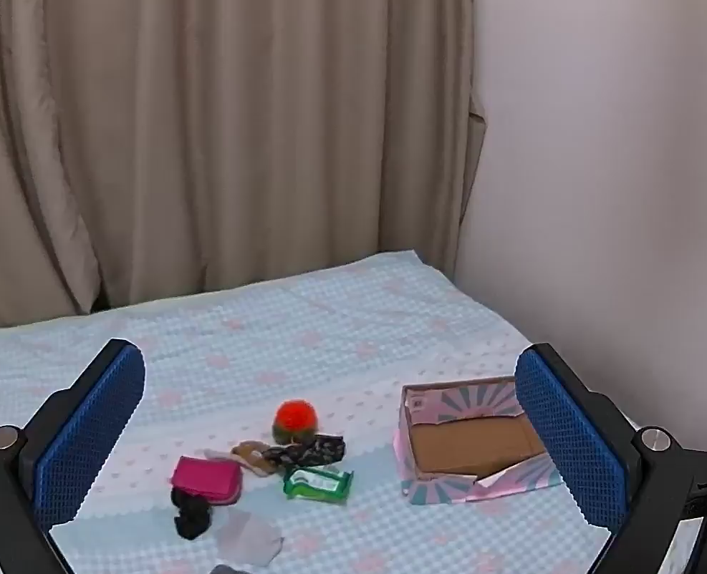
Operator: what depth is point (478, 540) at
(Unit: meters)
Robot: It's about 0.540 meters away.
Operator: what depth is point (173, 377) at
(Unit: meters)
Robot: It's about 0.798 meters away.
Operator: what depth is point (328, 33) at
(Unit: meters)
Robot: It's about 0.918 meters away.
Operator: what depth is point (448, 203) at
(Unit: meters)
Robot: It's about 1.223 meters away.
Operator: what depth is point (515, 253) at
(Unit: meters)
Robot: It's about 1.089 meters away.
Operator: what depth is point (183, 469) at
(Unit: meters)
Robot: It's about 0.600 meters away.
